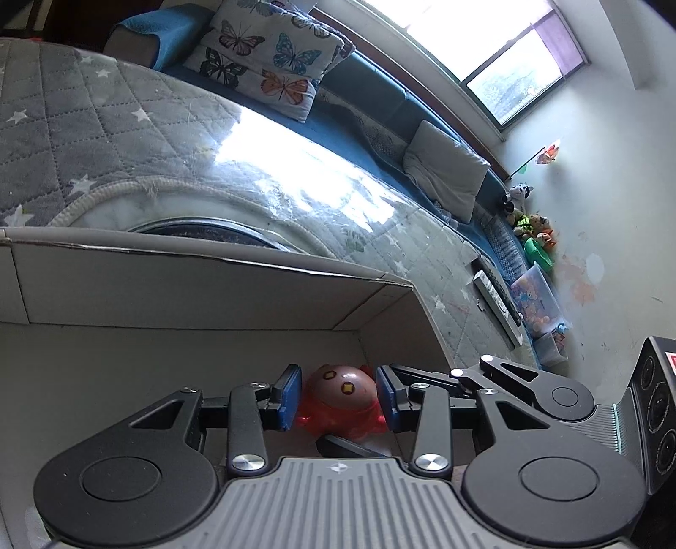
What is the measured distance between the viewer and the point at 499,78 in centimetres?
207.6

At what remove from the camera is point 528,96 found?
2.182 meters

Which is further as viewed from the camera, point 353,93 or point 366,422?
point 353,93

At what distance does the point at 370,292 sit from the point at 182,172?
0.189 m

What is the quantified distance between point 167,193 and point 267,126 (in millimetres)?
209

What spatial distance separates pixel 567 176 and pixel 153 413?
108.76 inches

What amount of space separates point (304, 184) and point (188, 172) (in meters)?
0.139

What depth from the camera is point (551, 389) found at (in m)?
0.155

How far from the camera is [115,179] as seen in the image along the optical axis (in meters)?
0.183

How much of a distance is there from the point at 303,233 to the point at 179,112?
0.203m

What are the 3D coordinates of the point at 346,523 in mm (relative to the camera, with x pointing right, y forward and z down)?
(1, 45, 40)

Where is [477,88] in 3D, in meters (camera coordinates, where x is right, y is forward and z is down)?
(1.231, 2.181, -1.881)

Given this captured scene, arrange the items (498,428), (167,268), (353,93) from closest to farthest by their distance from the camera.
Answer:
1. (498,428)
2. (167,268)
3. (353,93)

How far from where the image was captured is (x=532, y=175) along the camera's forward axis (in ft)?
7.055

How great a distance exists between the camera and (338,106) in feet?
4.845

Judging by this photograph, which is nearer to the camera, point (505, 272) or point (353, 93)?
point (353, 93)

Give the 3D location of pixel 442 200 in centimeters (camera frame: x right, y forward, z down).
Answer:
(61.8, 178.0, -58.5)

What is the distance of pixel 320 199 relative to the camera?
0.343 metres

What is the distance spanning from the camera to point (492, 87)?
7.072ft

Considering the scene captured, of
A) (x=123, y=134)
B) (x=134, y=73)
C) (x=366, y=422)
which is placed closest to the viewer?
(x=366, y=422)

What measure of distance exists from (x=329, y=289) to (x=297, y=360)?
0.190 ft

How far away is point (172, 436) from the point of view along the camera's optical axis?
0.065 metres

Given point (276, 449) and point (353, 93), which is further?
point (353, 93)
